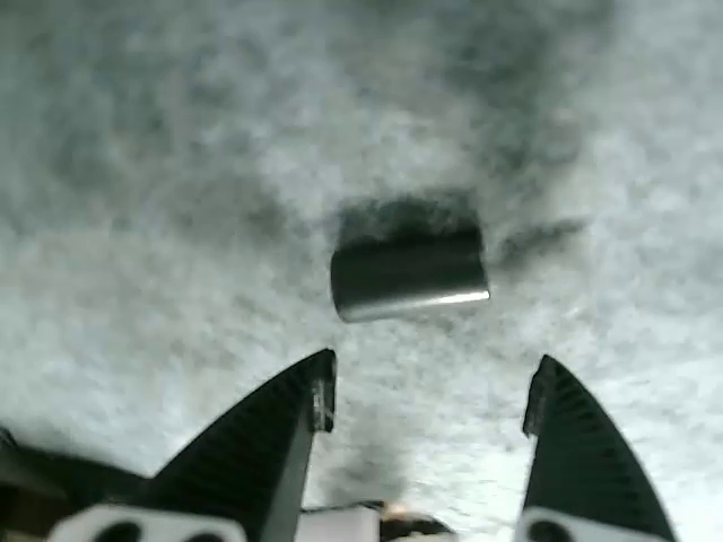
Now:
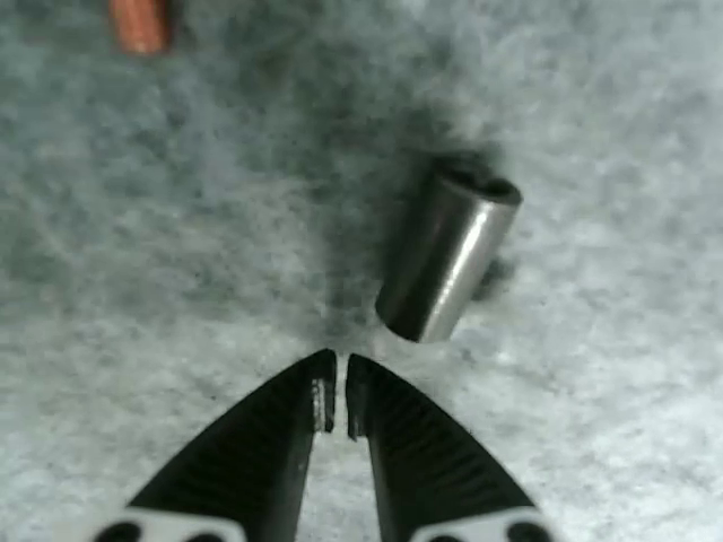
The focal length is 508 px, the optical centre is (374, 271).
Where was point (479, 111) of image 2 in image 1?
[623, 84]
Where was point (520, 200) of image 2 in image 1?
moved
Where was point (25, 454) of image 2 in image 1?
[57, 333]
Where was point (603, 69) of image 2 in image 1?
out of view
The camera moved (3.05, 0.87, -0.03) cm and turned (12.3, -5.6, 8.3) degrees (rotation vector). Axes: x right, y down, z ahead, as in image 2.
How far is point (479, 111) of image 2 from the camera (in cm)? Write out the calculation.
In image 1: (623, 84)
Lens distortion: small
With the camera's turn undone = (623, 84) rotated by (-12.3, 5.6, -8.3) degrees = (648, 158)
Parallax in x = 648 − 479 = 169 px
Pixels from centre = 648 − 374 = 274 px
Depth = (focal length × move right − pixels from centre × move ahead) ÷ parallax = (508 × 3.05 − 274 × (-0.03)) ÷ 169 = (1549.4 − (-8.22)) ÷ 169 = 1557.62 ÷ 169 = 9.2 cm
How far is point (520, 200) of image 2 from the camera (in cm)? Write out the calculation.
In image 1: it moved, so can't triangulate
Depth ≈ 9.7 cm
